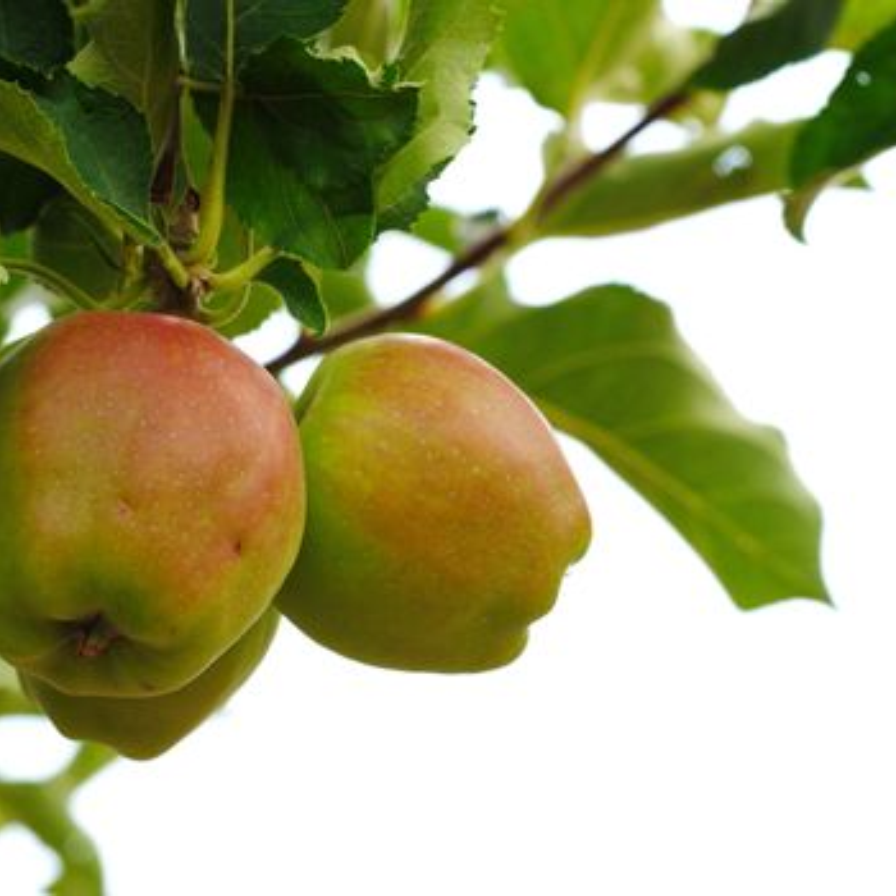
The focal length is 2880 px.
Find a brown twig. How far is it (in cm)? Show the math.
Location: (485, 244)
Endpoints: (275, 372), (689, 96)
Apparent span = sqrt((689 - 275)^2 + (372 - 96)^2) = 498 px
Physical span: about 12.2 cm
Distance from the camera = focal length * physical span / apparent span = 2880 * 12.2 / 498 = 70.6 cm
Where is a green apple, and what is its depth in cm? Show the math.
Location: (124, 503)
Endpoints: (62, 687), (185, 323)
Apparent span = sqrt((185 - 62)^2 + (687 - 323)^2) = 384 px
Physical span: about 6.4 cm
Distance from the camera = focal length * physical span / apparent span = 2880 * 6.4 / 384 = 48.0 cm
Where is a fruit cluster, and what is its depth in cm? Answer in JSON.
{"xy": [247, 518], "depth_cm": 48.4}
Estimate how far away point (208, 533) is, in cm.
48.0
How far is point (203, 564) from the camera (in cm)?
47.9
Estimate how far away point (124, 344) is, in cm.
49.1
